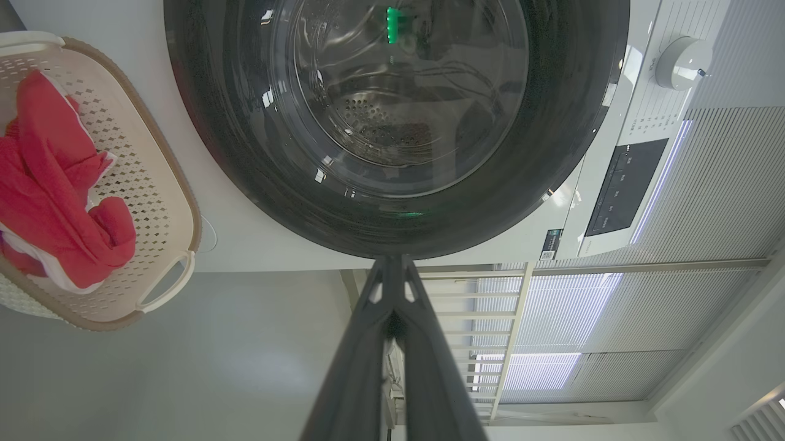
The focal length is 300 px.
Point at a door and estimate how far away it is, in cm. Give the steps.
Position in the image: (246, 154)
Edges: (197, 129), (593, 129)
Size in the image = 593 − 197 = 396 px
Physical size ≈ 46.9 cm
Depth = focal length × physical size ÷ size in the image = 300 × 46.9 ÷ 396 = 35.5 cm
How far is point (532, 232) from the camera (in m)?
0.488
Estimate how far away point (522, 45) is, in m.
0.330
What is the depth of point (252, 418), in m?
0.806
